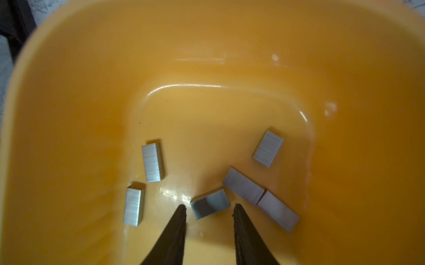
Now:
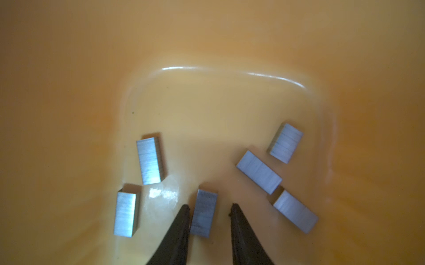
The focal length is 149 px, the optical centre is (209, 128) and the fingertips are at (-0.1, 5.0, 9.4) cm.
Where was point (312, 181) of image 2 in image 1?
[293, 183]
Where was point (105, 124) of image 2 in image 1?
[116, 132]
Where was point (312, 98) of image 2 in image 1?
[292, 107]
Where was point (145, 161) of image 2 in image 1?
[148, 163]
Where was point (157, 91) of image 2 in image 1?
[158, 104]
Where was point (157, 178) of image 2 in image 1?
[158, 177]
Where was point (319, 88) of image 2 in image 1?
[298, 99]
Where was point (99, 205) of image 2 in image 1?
[112, 198]
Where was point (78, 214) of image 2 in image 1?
[95, 204]
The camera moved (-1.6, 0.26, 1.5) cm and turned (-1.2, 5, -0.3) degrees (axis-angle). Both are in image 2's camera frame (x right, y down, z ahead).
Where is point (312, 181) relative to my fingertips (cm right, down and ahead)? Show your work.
In image 1: (293, 183)
Lens distortion: small
Without the rotation = (293, 183) rotated by (1.2, -5, 0.3) degrees = (276, 178)
Disparity in x = 276 − 312 = -36 px
Pixels from centre = 276 − 209 = 67 px
Depth = (focal length × move right − pixels from centre × move ahead) ÷ disparity = (149 × (-1.6) − 67 × 1.5) ÷ (-36) = (-238.4 − 100.5) ÷ (-36) = -338.9 ÷ (-36) = 9.4 cm
Right of the camera ≈ 6.5 cm
Down from the camera ≈ 3.1 cm
Offset = (right, down, depth) − fingertips = (6.5, 3.1, 9.4) − (-0.1, 5.0, 9.4) = (6.6, -1.9, 0.0) cm
If I closed now, would that point be between the fingertips? no
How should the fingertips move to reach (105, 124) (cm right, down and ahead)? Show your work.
In image 1: (116, 132)
Lens distortion: small
Without the rotation = (116, 132) rotated by (1.2, -5, 0.3) degrees = (97, 128)
Disparity in x = 97 − 105 = -8 px, too small to triangulate
Depth by eye ≈ 8.9 cm
Right of the camera = (x − centre x) × depth ÷ focal length = (105 − 209) × 8.9 ÷ 149 = -6.2 cm
Down from the camera = (y − centre y) × depth ÷ focal length = (124 − 128) × 8.9 ÷ 149 = -0.2 cm
Offset = (right, down, depth) − fingertips = (-6.2, -0.2, 8.9) − (-0.1, 5.0, 9.4) = (-6.1, -5.2, -0.5) cm
If I closed now, would that point be between the fingertips? no
